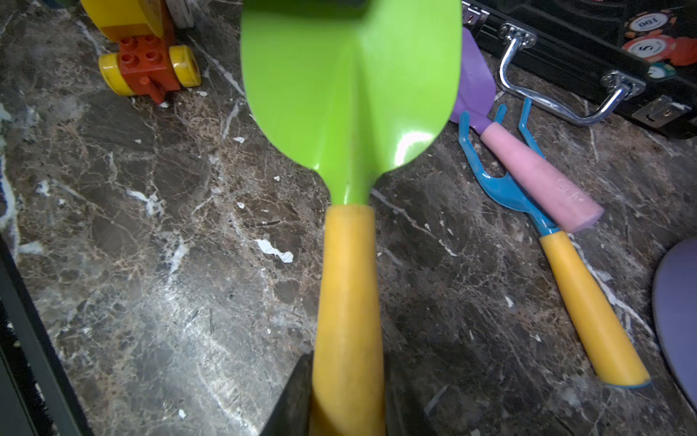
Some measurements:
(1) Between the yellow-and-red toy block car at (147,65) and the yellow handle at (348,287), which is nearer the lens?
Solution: the yellow handle
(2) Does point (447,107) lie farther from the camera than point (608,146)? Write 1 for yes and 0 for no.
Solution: 0
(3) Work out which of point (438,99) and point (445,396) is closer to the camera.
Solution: point (438,99)
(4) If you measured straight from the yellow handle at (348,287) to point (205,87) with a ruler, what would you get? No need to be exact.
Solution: approximately 0.23 meters
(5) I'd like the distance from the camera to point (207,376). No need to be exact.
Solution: approximately 0.15 meters
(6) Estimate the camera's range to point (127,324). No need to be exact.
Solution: approximately 0.16 meters
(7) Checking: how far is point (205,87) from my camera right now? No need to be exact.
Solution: approximately 0.21 meters
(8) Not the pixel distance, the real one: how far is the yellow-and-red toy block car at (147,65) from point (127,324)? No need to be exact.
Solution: approximately 0.17 meters
